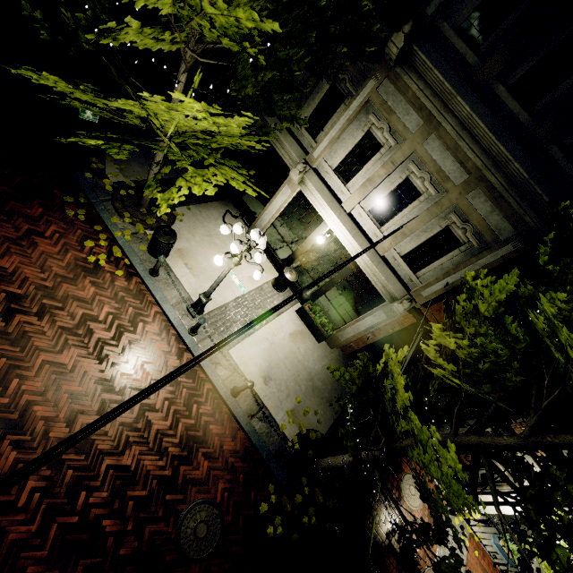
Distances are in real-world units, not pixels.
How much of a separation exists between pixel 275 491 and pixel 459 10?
37.5ft

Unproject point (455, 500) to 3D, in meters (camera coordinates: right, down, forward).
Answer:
(2.37, 3.02, 4.03)

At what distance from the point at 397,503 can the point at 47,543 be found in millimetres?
6090

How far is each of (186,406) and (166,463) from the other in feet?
3.94

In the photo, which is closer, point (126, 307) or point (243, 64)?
point (243, 64)

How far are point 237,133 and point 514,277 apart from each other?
501 cm

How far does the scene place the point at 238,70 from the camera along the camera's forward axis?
4.64 metres

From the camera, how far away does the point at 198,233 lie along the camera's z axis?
974 centimetres

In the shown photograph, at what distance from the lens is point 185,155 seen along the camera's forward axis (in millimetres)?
6027

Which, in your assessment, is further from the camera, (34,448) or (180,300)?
(180,300)

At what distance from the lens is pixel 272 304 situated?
33.0 ft

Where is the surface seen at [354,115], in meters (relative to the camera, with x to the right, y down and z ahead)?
(1.79, -4.45, 7.47)

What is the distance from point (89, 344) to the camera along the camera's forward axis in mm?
6477

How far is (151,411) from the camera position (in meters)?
6.52

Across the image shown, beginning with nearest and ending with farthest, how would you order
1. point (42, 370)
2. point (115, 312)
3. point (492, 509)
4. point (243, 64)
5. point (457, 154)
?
point (243, 64) → point (42, 370) → point (457, 154) → point (115, 312) → point (492, 509)

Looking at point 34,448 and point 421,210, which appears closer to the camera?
point 34,448

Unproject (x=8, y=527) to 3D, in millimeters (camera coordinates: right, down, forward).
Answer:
(-4461, 3872, 4598)

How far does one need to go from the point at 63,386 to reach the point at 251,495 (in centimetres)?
484

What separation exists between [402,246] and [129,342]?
24.8 feet

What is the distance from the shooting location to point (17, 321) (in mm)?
5941

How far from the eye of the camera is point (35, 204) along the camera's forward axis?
7.30 m

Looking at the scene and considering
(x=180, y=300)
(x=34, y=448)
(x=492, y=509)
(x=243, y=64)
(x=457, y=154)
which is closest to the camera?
(x=243, y=64)

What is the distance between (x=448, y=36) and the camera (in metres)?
5.95
